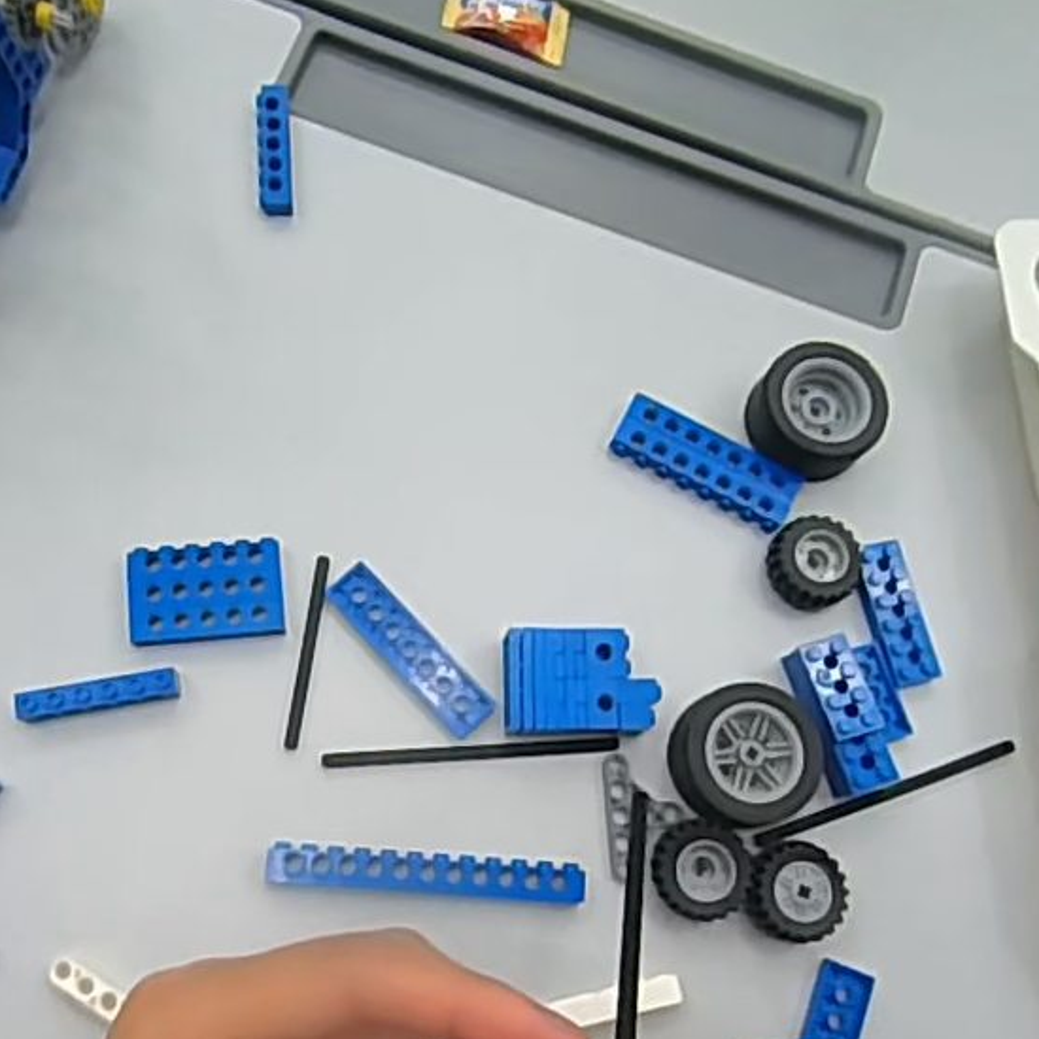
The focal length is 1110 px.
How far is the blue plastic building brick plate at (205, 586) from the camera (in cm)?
34.9
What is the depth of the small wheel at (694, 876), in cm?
33.7
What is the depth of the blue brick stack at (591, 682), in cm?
34.8
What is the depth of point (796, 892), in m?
0.331
